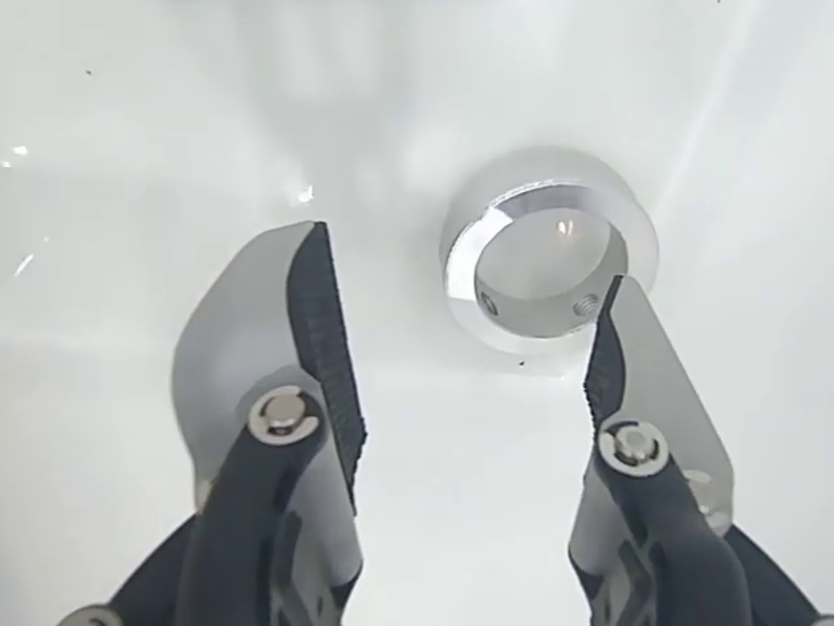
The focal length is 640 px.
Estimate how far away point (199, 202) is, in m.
0.143
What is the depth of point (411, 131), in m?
0.138
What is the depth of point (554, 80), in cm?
13.5
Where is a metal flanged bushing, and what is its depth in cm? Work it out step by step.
Position in the image: (545, 227)
Edge pixels: (460, 322), (621, 177)
Size in pixels = sqrt((621 - 460)^2 + (322 - 177)^2) = 217 px
Real size: about 4.9 cm
Distance from the camera = focal length * real size / size in pixels = 640 * 4.9 / 217 = 14.5 cm
